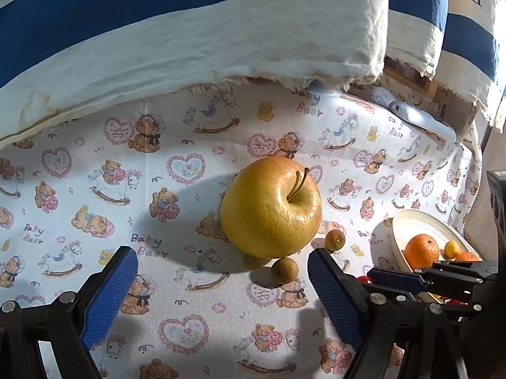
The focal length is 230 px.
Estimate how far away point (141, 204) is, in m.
0.222
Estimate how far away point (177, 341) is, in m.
0.136
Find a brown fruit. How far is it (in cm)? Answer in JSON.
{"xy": [284, 271], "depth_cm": 18.0}
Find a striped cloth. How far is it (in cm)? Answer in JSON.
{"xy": [146, 10], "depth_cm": 9.3}
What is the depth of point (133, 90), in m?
0.113
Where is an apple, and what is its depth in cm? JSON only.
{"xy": [271, 206], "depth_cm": 17.0}
